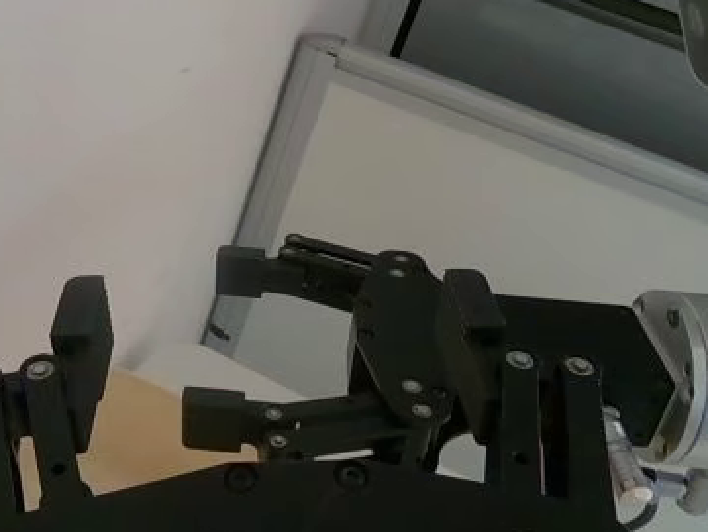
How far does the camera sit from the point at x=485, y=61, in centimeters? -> Approximately 107.5 cm
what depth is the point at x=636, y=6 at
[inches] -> Approximately 40.4 in
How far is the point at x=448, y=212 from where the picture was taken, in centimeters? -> Approximately 76.4 cm
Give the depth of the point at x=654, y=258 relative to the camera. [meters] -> Approximately 0.763 m
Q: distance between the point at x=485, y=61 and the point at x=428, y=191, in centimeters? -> Approximately 39.3 cm
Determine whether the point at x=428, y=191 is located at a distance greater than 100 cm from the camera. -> Nope
